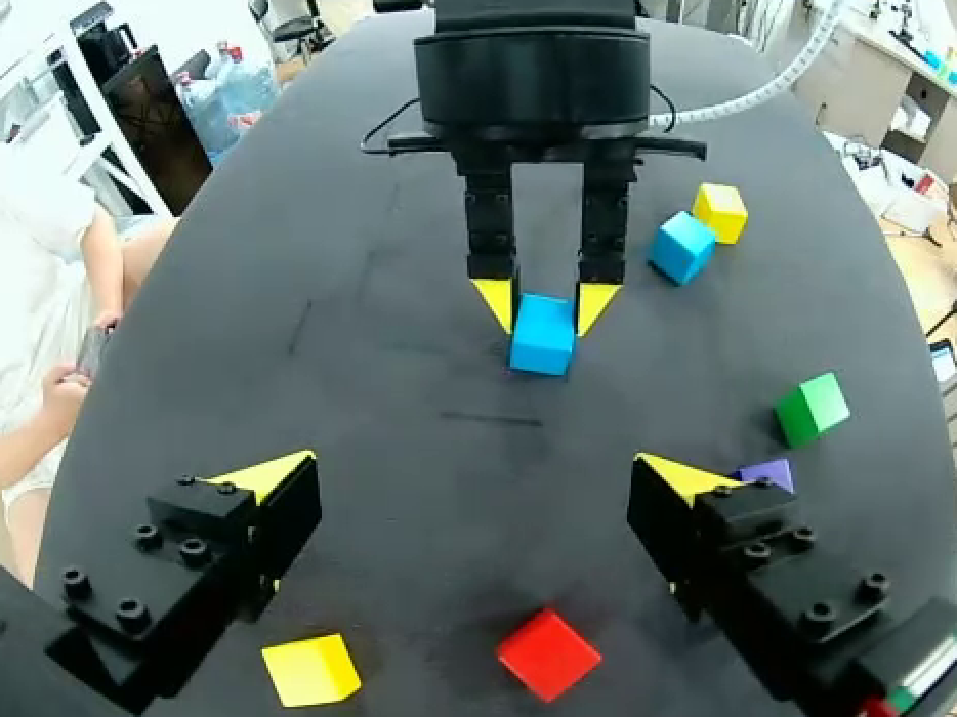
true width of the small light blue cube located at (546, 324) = 31 millimetres
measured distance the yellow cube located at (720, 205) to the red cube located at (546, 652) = 281 millimetres
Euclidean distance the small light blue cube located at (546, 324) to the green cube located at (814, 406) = 158 millimetres
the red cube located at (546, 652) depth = 127 millimetres
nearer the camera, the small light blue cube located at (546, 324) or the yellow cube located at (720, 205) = the small light blue cube
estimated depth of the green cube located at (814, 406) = 172 millimetres
